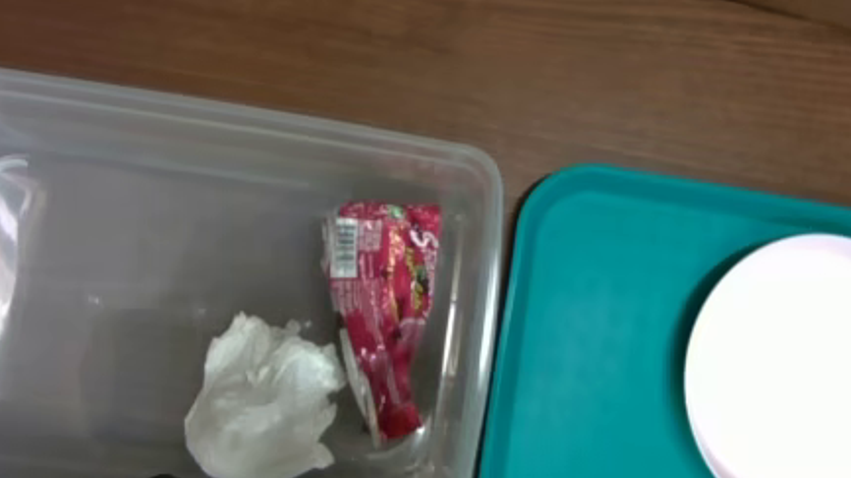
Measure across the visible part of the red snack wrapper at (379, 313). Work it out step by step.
Physical size ≈ 13.0 cm
Edges: (374, 437), (384, 203)
Size in the image = √((384 - 374)² + (437 - 203)²) = 234 px
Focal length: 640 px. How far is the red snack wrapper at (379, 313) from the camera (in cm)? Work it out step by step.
Distance = focal length × physical size / size in the image = 640 × 13.0 / 234 = 35.6 cm
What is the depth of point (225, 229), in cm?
38.2
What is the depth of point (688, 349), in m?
0.400
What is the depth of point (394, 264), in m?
0.372
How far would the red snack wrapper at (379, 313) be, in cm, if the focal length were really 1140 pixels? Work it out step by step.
Distance = focal length × physical size / size in the image = 1140 × 13.0 / 234 = 63.3 cm
